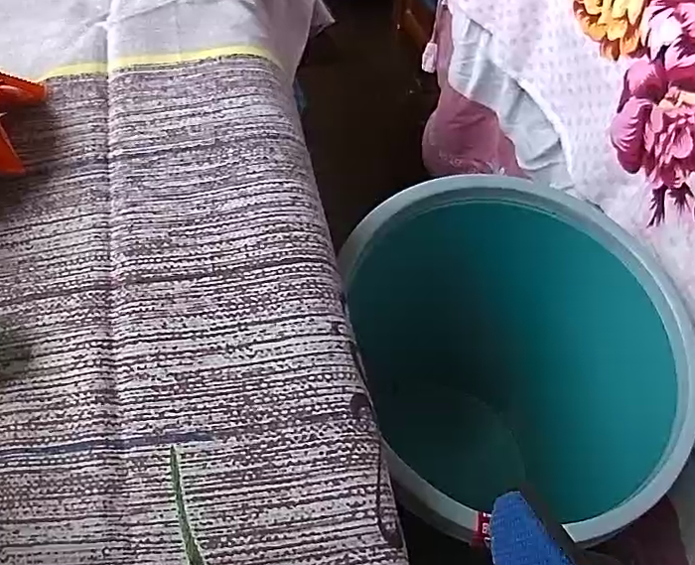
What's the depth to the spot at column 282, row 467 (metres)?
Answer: 0.219 metres.
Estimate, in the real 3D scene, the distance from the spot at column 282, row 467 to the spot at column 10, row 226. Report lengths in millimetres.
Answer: 186 millimetres.
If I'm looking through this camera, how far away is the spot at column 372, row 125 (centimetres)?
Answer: 117.8 centimetres.
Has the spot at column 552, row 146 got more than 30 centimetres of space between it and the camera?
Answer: Yes.
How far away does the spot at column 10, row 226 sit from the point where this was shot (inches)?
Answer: 10.9 inches.
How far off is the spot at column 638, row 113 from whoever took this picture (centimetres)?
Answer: 41.6 centimetres.
